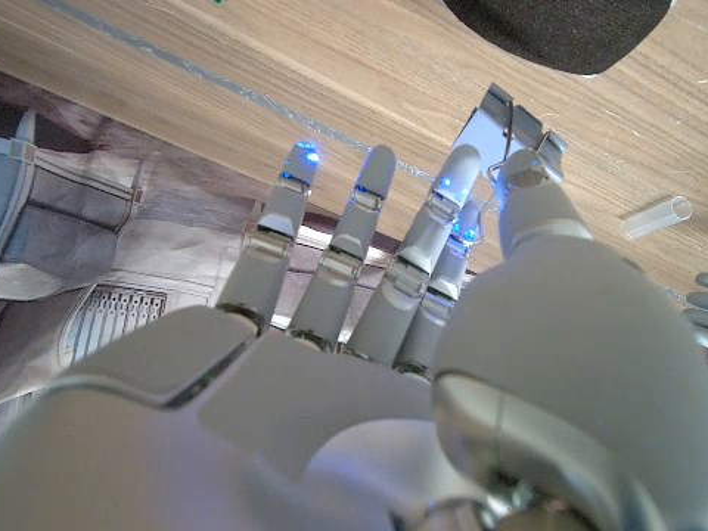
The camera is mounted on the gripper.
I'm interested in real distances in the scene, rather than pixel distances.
Input: How far from pixel <453, 68> is pixel <314, 40>?
Output: 11.8 centimeters
Input: How far from pixel <199, 202> is pixel <381, 134>?
Output: 36.4 centimeters
Input: How far from pixel <152, 242> is pixel <103, 114>?
Output: 23.0 centimeters
Input: What is the distance between the camera and pixel <381, 134>?
Output: 36.6 centimeters
Input: What depth does the camera see pixel <199, 202> at?
Output: 58.7 centimeters
